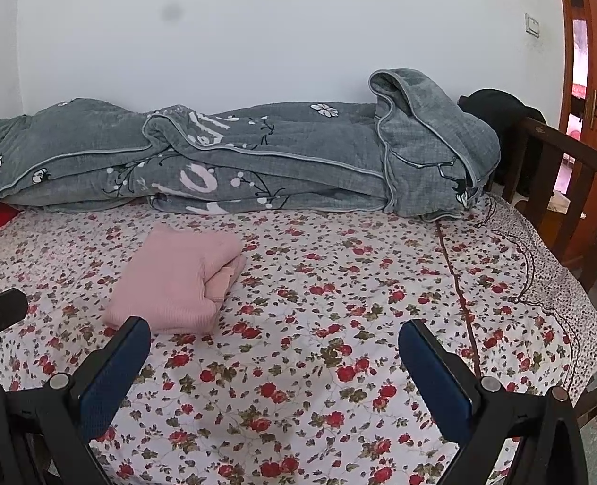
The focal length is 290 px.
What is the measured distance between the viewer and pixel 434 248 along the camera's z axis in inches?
23.25

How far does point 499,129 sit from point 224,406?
859mm

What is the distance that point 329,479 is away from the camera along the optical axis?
0.247m

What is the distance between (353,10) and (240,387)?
3.456ft

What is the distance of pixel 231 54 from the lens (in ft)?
2.620

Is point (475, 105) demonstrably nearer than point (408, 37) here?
Yes

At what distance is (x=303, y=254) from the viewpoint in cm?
56.2

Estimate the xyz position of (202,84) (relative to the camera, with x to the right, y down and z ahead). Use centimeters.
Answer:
(-31.7, -53.8, 84.9)

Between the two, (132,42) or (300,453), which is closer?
(300,453)

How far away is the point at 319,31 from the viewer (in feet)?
2.517

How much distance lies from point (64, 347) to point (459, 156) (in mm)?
863

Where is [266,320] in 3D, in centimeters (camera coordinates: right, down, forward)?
(-4.5, 11.3, 40.8)

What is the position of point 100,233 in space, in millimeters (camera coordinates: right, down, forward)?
(-499, -21, 615)

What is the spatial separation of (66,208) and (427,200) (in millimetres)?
1020

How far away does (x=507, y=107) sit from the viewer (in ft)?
1.931

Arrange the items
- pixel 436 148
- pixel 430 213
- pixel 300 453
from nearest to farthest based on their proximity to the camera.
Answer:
pixel 300 453
pixel 436 148
pixel 430 213

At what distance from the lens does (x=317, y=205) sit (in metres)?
0.705

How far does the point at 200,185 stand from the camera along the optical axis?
0.672 metres

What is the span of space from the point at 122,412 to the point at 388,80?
34.66 inches

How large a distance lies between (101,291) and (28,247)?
1.283 ft

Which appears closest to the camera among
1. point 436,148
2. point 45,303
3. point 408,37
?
point 45,303

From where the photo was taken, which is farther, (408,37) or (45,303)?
(408,37)

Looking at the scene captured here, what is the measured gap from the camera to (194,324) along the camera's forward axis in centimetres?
34.9
